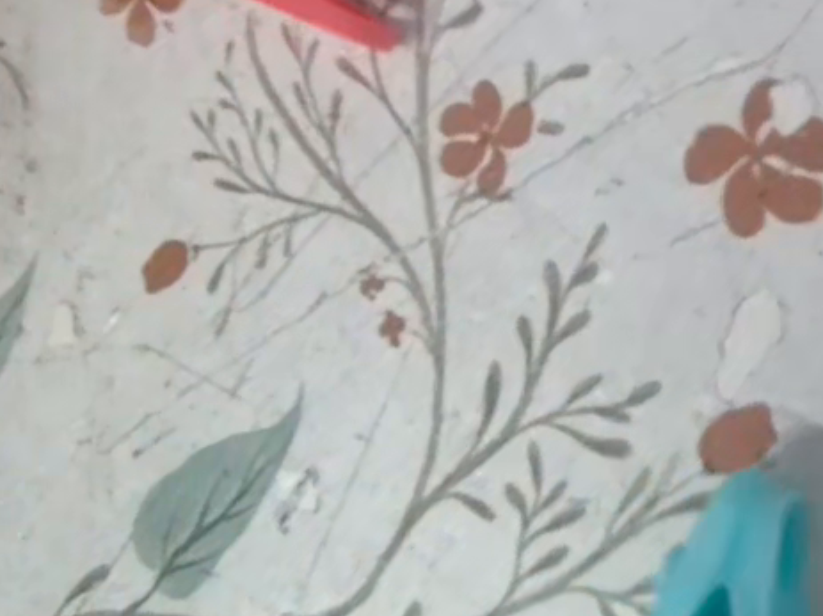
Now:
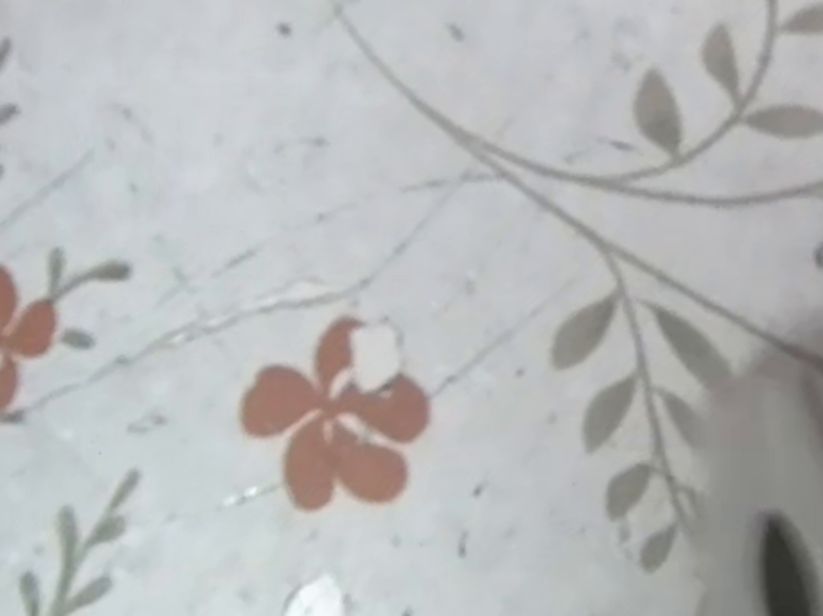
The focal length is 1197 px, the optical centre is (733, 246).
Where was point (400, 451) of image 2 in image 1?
[818, 179]
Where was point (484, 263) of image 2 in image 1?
out of view
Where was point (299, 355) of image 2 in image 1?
[729, 114]
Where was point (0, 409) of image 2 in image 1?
[493, 191]
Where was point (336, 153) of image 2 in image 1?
out of view
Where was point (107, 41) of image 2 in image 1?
out of view
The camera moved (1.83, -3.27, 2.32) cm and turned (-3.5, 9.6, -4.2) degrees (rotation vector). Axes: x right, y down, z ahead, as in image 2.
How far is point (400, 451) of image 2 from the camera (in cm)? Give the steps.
Match in image 1: (818, 179)
Lens distortion: small, but non-square pixels can throw off triangulation
Depth ≈ 10.9 cm
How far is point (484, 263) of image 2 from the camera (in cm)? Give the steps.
Match in image 1: out of view, so can't triangulate
Depth ≈ 10.9 cm
